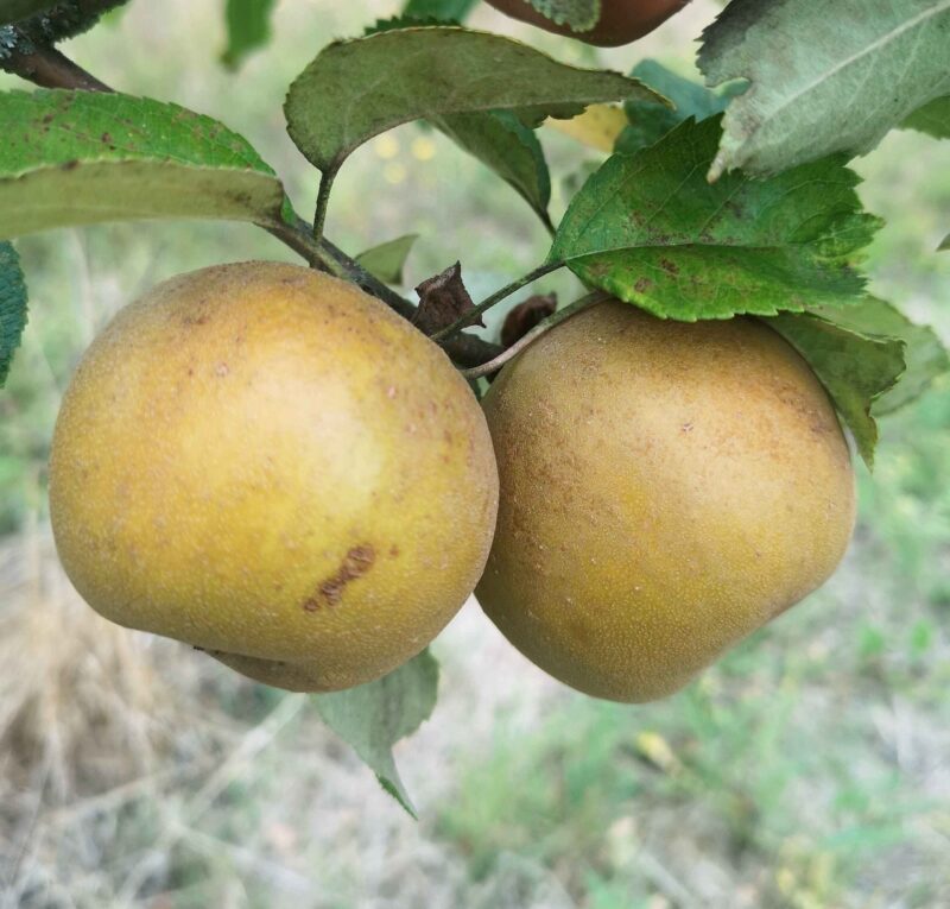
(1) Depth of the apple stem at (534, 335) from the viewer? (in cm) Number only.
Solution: 29.8
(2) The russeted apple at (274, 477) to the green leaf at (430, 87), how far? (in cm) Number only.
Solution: 6.8
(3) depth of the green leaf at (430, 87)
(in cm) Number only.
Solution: 25.7
